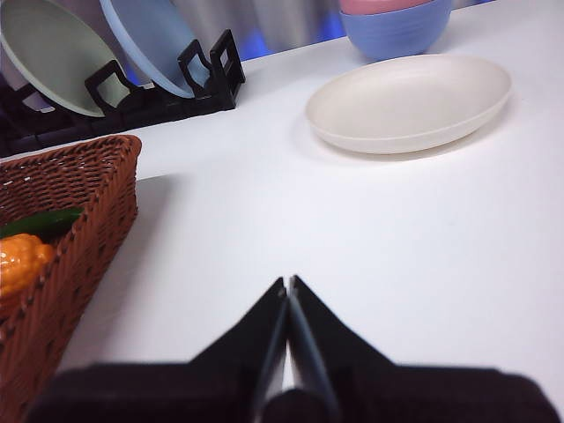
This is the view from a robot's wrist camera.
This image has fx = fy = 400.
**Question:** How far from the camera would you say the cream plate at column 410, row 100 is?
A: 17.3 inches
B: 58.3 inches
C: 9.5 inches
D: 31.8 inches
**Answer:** A

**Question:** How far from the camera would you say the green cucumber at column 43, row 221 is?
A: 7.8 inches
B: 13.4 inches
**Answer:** B

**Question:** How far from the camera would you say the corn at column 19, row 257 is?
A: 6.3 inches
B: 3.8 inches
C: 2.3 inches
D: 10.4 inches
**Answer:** D

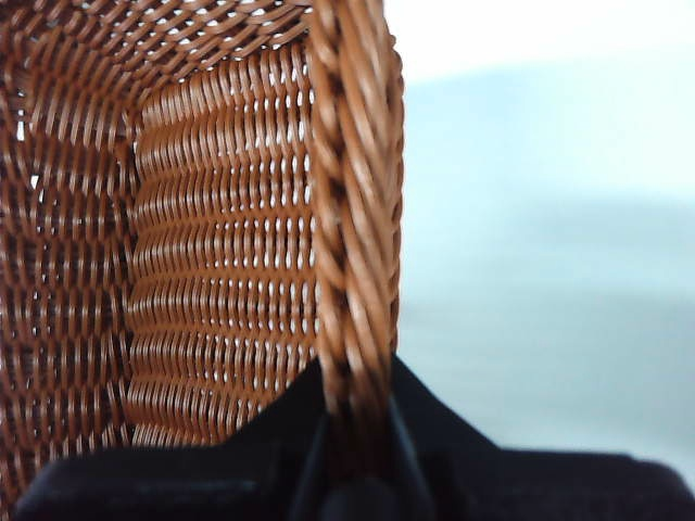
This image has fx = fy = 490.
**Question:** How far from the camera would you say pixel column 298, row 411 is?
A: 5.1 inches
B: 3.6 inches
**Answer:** B

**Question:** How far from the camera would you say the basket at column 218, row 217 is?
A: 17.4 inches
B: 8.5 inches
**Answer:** B

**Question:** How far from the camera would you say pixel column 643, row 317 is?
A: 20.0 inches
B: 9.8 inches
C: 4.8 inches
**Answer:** B

